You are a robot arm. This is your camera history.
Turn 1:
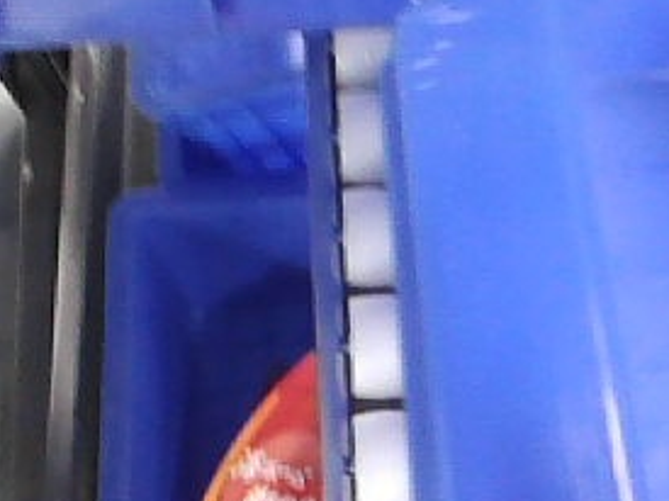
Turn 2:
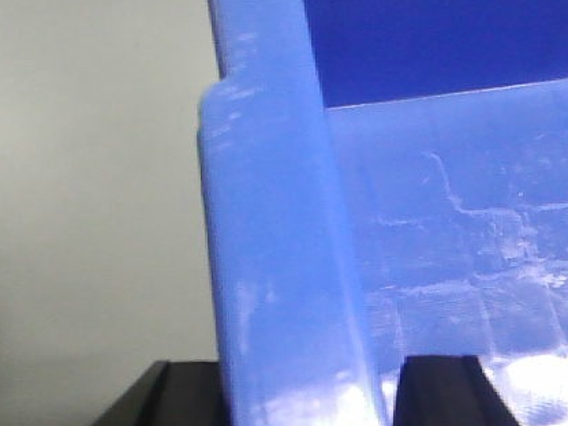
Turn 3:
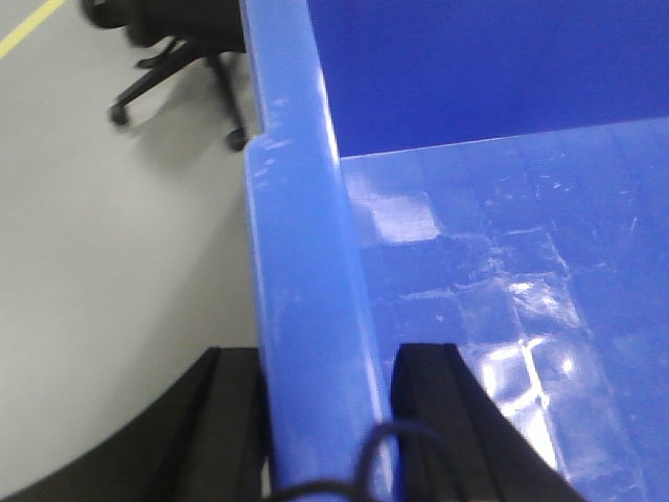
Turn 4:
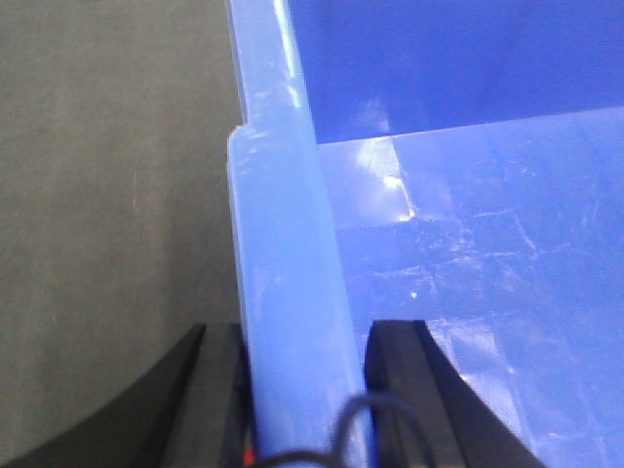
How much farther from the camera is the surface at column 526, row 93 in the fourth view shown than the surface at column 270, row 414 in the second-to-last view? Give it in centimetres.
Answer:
20.4 centimeters
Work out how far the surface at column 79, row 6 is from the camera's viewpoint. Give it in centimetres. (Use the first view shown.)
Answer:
38.8 centimeters
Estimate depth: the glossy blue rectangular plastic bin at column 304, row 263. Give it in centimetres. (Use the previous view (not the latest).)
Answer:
11.3 centimeters
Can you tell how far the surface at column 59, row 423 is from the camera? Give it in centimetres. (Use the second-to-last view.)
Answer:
120.6 centimeters
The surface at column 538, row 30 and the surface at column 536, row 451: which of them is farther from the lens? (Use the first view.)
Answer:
The surface at column 538, row 30
